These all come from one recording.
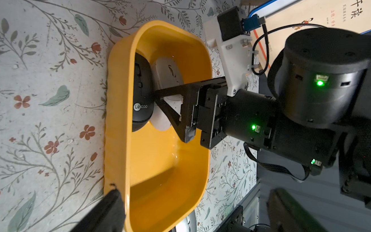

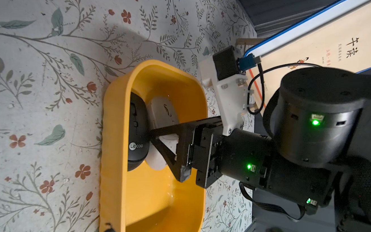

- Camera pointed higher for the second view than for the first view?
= yes
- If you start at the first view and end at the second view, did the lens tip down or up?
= up
